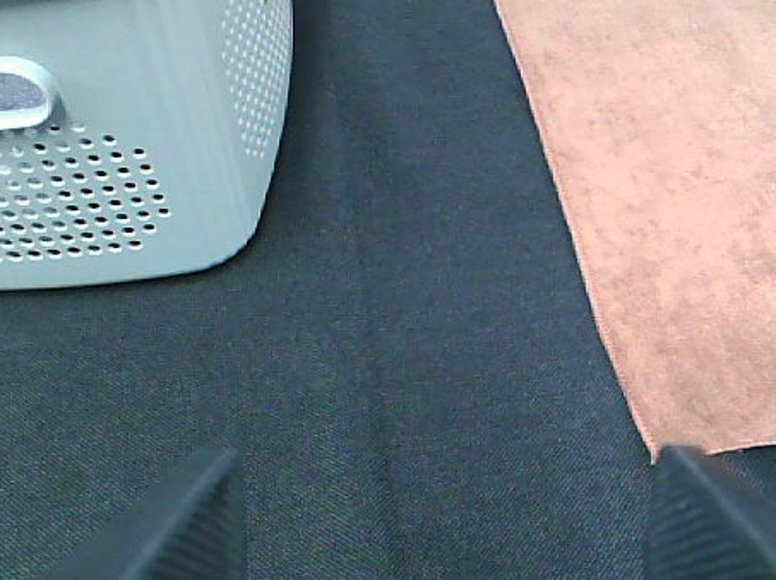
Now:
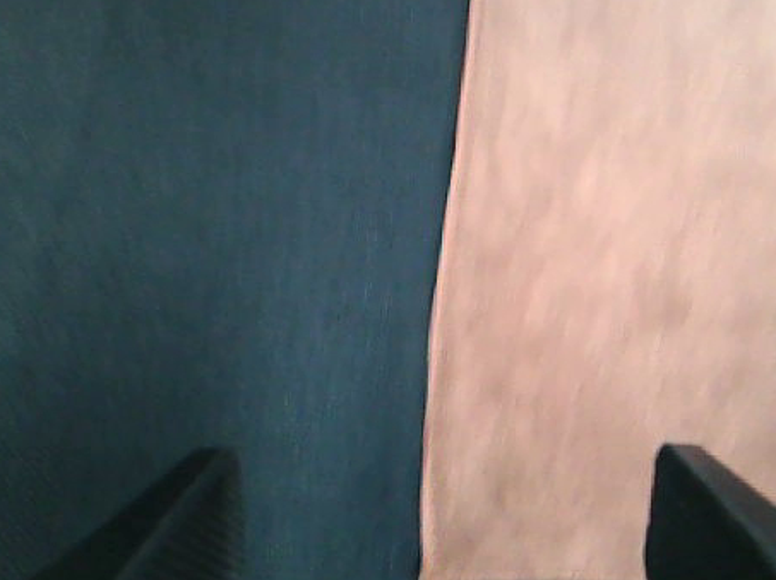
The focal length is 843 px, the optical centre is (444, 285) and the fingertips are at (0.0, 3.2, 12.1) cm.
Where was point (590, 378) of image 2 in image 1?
[726, 323]
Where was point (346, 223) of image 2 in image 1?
[522, 295]
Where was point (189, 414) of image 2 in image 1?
[474, 415]
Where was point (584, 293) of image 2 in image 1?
[697, 277]
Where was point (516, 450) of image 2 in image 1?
[689, 376]
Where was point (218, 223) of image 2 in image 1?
[451, 324]
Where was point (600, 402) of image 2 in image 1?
[742, 334]
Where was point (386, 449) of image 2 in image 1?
[601, 399]
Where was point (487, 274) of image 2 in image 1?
[621, 287]
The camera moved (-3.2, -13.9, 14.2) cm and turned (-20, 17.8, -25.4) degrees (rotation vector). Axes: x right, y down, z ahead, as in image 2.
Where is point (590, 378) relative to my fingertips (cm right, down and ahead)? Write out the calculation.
Same point in image 1: (726, 323)
Lens distortion: small
Corrected for the turn = (726, 323) rotated by (20, -17.8, 25.4) degrees = (486, 94)
Disparity in y = 94 - 378 = -284 px
Pixels from centre = 94 - 285 = -191 px
Depth = (focal length * move down - pixels from centre * move ahead) / disparity = (843 * (-13.9) - (-191) * 14.2) / (-284) = (-11717.7 - (-2712.2)) / (-284) = -9005.5 / (-284) = 31.7 cm
Right of the camera = (x - centre x) * depth / focal length = (590 - 444) * 31.7 / 843 = 5.5 cm
Down from the camera = (y - centre y) * depth / focal length = (378 - 285) * 31.7 / 843 = 3.5 cm
Offset = (right, down, depth) - fingertips = (5.5, 3.5, 31.7) - (0.0, 3.2, 12.1) = (5.5, 0.3, 19.6) cm
Would the fingertips close on that exact spot? no
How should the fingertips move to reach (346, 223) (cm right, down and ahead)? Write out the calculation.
Same point in image 1: (522, 295)
Lens distortion: small
Corrected for the turn = (522, 295) rotated by (20, -17.8, 25.4) degrees = (316, -30)
Disparity in y = -30 - 223 = -253 px
Pixels from centre = -30 - 285 = -315 px
Depth = (focal length * move down - pixels from centre * move ahead) / disparity = (843 * (-13.9) - (-315) * 14.2) / (-253) = (-11717.7 - (-4473)) / (-253) = -7244.7 / (-253) = 28.6 cm
Right of the camera = (x - centre x) * depth / focal length = (346 - 444) * 28.6 / 843 = -3.3 cm
Down from the camera = (y - centre y) * depth / focal length = (223 - 285) * 28.6 / 843 = -2.1 cm
Offset = (right, down, depth) - fingertips = (-3.3, -2.1, 28.6) - (0.0, 3.2, 12.1) = (-3.3, -5.3, 16.5) cm
Would the fingertips close on that exact spot? no
